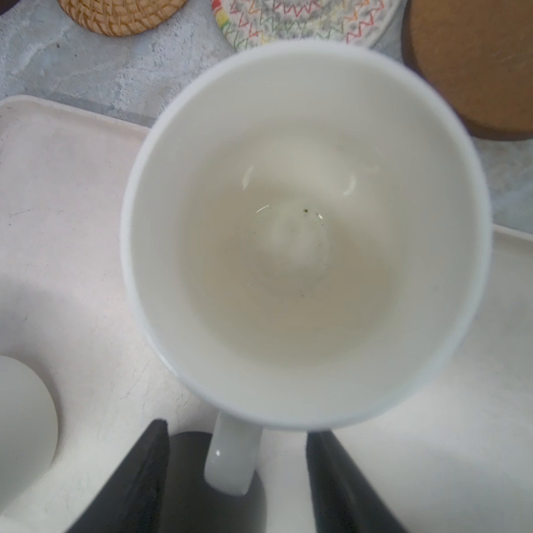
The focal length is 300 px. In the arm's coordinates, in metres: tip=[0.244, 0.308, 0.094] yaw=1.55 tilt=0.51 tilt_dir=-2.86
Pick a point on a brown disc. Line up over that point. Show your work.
Brown disc: at (527, 65)
Going straight down, the gripper lands at: (233, 437)
Offset right in the picture ≈ 0.130 m
Offset up in the picture ≈ 0.140 m
Picture right, in the arm's axes = (cos(yaw), sin(yaw)) = (cos(1.55), sin(1.55)) = (0.021, 1.000)
Picture up, in the arm's axes = (-sin(yaw), cos(yaw)) = (-1.000, 0.021)
Move = offset right × picture right + offset up × picture up = 0.130 × (0.021, 1.000) + 0.140 × (-1.000, 0.021) = (-0.137, 0.133) m
Goal = tip + move = (0.244, 0.308) + (-0.137, 0.133) = (0.107, 0.441) m
Distance to move = √((-0.137)² + 0.133²) = 0.191 m
Already lined up (within 0.02 m)? 0.191 ≥ 0.02, so no
